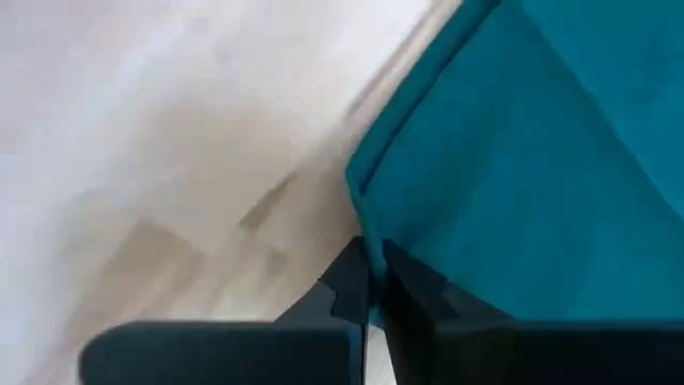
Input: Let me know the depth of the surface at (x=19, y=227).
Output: 3.6 in
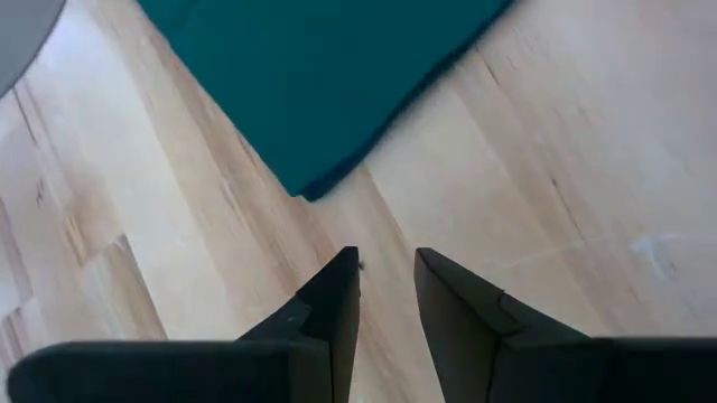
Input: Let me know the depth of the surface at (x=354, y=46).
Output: 5.9 in
